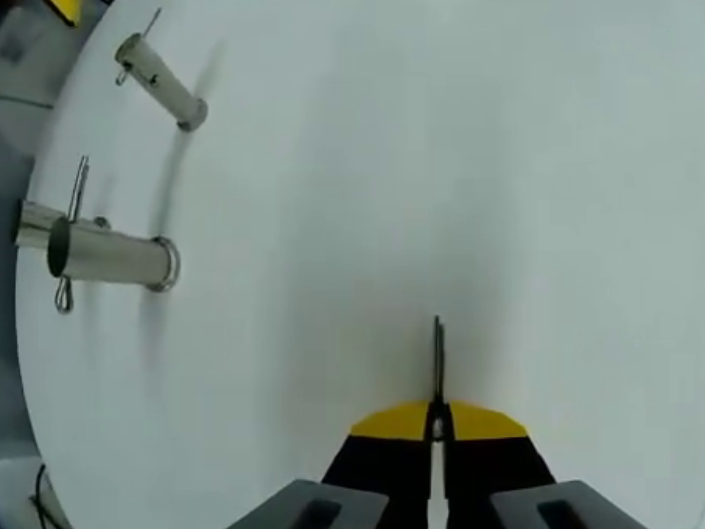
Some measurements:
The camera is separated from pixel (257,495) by 4.9 in.
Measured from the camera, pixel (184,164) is 5.7 in away.
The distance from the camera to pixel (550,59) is 5.0 in.
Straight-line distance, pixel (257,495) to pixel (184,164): 6.3 in.
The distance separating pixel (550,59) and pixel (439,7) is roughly 2.7 in.
